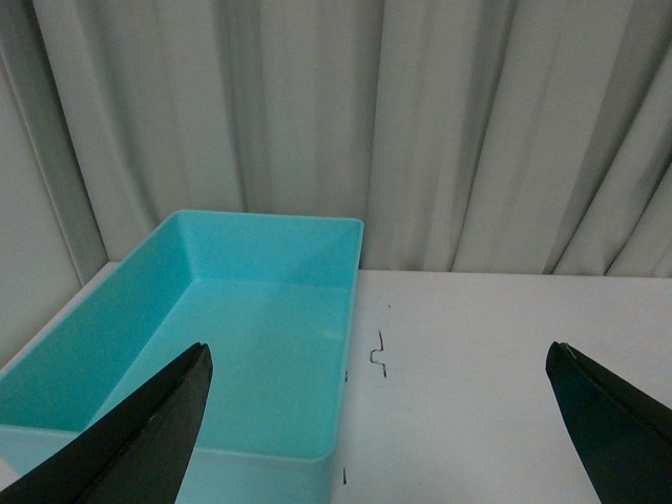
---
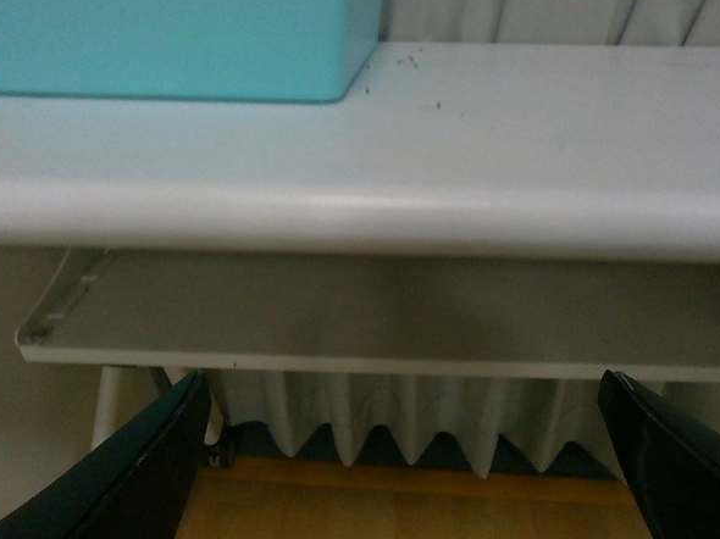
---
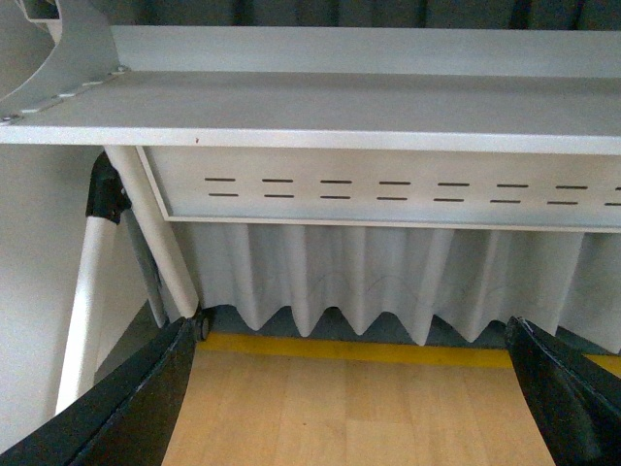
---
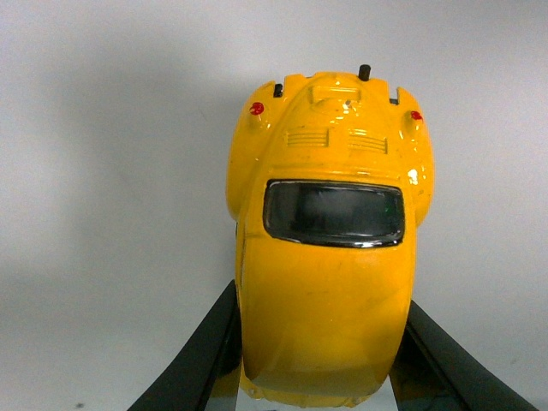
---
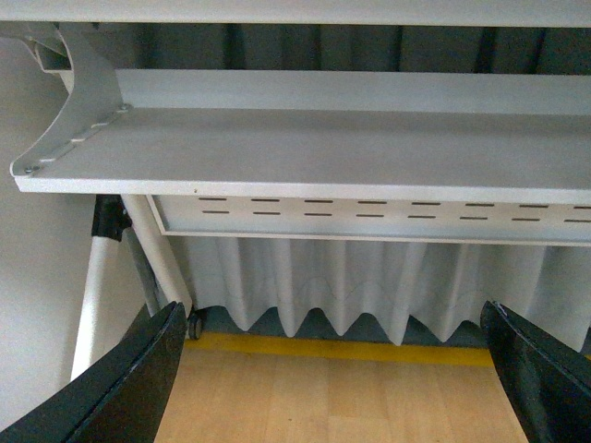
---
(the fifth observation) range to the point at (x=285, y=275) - 778 millimetres
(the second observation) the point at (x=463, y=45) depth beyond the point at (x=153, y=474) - 464 millimetres
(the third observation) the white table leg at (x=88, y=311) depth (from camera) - 475 millimetres
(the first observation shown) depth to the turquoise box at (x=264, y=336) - 482 millimetres
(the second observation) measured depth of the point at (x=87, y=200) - 206 millimetres
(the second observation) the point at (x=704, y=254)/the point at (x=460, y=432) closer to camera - the point at (x=704, y=254)
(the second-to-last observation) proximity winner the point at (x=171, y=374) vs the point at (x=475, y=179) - the point at (x=171, y=374)
